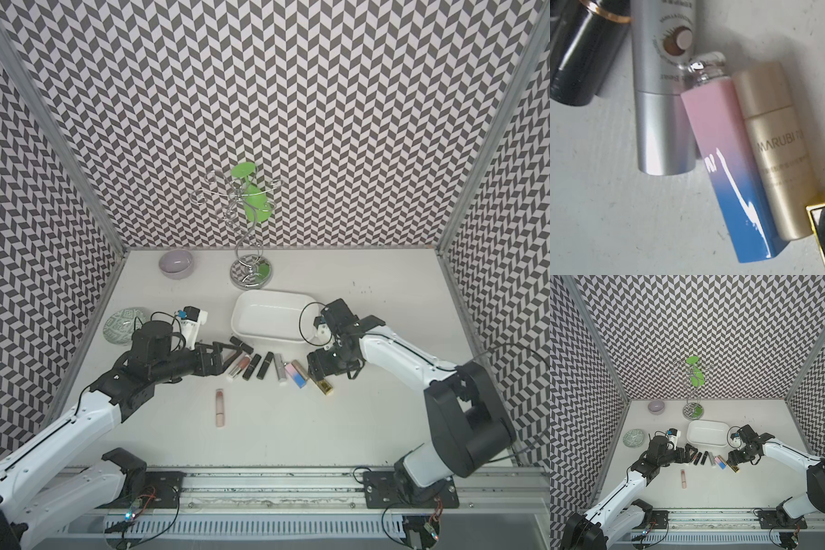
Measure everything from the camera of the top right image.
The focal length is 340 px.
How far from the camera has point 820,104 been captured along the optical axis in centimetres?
12.9

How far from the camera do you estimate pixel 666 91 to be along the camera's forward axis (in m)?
0.156

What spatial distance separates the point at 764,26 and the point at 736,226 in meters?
0.077

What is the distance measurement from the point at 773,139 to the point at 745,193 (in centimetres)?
2.4

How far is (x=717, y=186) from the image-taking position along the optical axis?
0.482 feet

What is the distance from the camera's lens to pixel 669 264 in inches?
7.89

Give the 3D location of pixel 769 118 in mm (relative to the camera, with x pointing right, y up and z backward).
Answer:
(30, 7, -131)

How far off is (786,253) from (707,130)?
0.064 meters

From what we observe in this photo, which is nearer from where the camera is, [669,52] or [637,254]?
[669,52]

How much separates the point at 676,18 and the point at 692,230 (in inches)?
3.75

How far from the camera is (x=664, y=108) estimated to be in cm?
15.7

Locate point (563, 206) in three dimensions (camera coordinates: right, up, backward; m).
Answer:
(-0.063, -0.037, -0.241)

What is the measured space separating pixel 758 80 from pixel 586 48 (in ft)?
0.269

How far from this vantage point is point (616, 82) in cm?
19.7

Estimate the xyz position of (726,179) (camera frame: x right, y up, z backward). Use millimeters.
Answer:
(15, -16, -144)

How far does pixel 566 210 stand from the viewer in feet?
0.787

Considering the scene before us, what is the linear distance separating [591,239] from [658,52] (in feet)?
0.406

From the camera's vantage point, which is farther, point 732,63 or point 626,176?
point 626,176

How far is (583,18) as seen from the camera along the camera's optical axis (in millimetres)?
174

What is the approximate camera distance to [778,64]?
0.435 feet
